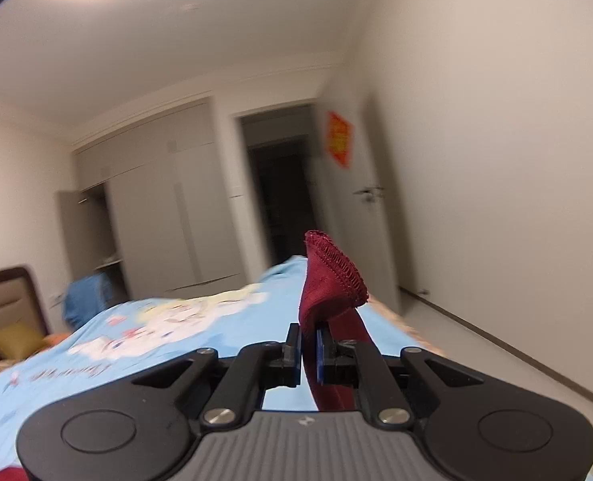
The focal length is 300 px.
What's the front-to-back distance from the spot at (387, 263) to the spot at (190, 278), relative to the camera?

65 cm

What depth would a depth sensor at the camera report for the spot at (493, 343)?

144 cm

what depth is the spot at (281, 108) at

281 cm

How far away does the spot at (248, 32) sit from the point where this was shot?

215 cm

